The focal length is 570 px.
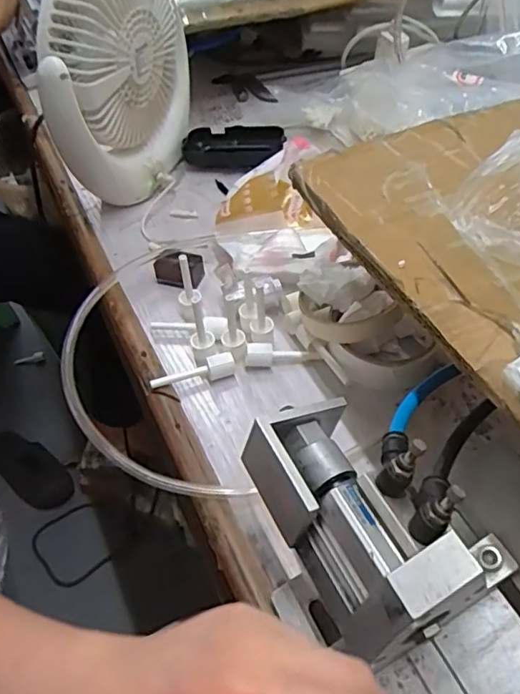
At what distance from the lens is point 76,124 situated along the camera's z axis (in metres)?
0.52

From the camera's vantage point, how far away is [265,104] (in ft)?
2.37

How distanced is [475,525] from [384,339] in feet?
0.60

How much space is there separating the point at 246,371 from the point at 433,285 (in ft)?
0.61

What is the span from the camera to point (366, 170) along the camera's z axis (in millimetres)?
380

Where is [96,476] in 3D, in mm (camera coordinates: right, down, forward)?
(-325, 257, 1159)

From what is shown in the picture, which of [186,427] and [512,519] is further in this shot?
[186,427]

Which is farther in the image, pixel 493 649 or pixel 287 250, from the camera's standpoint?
pixel 287 250

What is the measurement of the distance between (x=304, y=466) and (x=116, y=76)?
38.5 centimetres

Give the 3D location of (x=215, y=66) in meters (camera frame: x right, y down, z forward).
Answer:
(-0.061, -0.384, 0.774)

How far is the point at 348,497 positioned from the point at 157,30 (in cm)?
47.7

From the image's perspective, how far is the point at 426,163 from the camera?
380mm

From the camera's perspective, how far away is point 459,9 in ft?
2.45

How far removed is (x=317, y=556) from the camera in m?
0.29

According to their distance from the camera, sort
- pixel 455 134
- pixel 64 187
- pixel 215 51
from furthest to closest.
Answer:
1. pixel 215 51
2. pixel 64 187
3. pixel 455 134

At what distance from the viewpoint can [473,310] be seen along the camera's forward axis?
289mm

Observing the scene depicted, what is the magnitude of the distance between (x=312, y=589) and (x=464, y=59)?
546 mm

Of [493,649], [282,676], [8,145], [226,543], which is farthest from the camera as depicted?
[8,145]

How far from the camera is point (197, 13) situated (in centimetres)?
61.2

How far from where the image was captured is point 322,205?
0.35m

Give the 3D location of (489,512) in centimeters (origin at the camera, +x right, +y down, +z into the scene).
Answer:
(12.4, 8.9, 31.0)

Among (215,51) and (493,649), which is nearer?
(493,649)

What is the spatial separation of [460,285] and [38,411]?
1.28 metres
